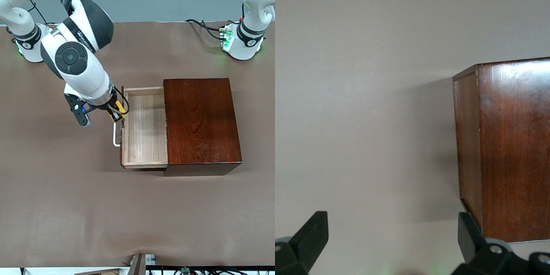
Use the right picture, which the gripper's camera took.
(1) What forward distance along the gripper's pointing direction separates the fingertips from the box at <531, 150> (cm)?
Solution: 23.6 cm.
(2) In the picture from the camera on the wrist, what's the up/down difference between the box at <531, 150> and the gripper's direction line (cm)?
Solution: Up 2.4 cm.
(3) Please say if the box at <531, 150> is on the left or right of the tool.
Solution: Right.
